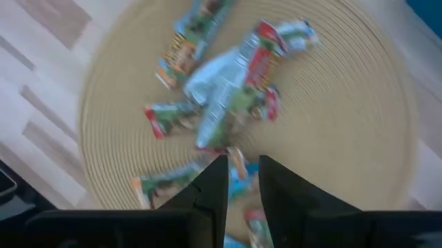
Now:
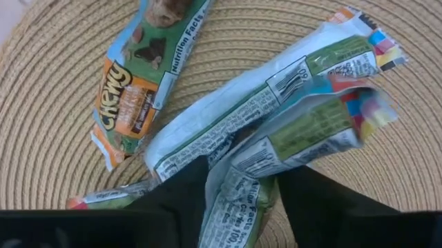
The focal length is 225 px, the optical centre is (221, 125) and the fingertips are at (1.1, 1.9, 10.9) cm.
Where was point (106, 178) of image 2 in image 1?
[166, 92]
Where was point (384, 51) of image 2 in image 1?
[309, 37]
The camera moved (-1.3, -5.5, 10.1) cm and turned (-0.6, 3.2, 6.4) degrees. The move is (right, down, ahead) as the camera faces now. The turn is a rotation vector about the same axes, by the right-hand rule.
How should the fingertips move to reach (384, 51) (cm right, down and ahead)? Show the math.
In image 1: (309, 37)
Lens distortion: small
With the camera's turn undone = (309, 37) rotated by (0.6, -3.2, -6.4) degrees = (285, 28)
Parallax in x = 285 − 384 = -99 px
Pixels from centre = 285 − 221 = 64 px
Depth = (focal length × move right − pixels from centre × move ahead) / parallax = (225 × (-1.3) − 64 × 10.1) / (-99) = (-292.5 − 646.4) / (-99) = -938.9 / (-99) = 9.5 cm
Right of the camera ≈ 7.0 cm
Down from the camera ≈ -3.2 cm
Offset = (right, down, depth) − fingertips = (7.0, -3.2, 9.5) − (1.1, 1.9, 10.9) = (5.9, -5.1, -1.4) cm
Between the fingers? no
